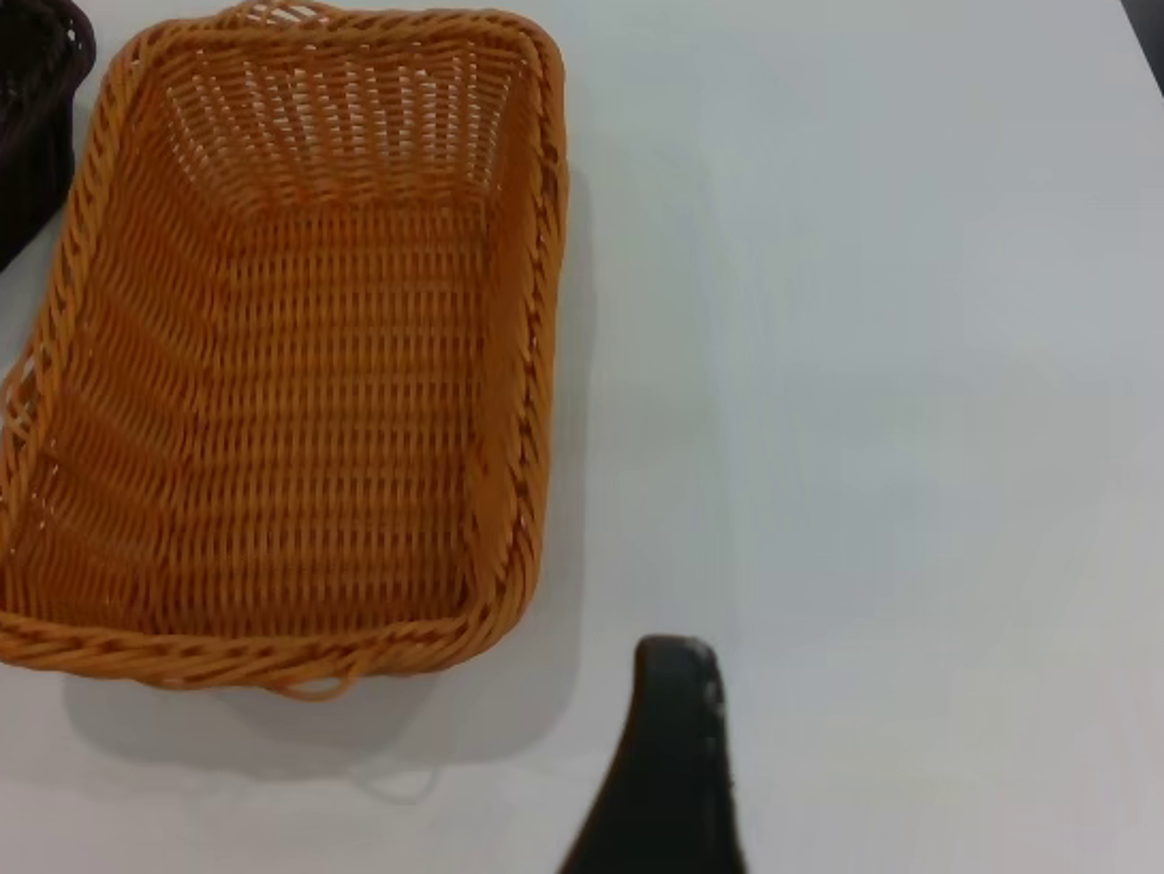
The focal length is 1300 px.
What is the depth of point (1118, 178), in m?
0.588
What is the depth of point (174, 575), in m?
0.515
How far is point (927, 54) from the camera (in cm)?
63.8
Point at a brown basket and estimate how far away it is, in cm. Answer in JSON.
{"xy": [270, 477], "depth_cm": 53.7}
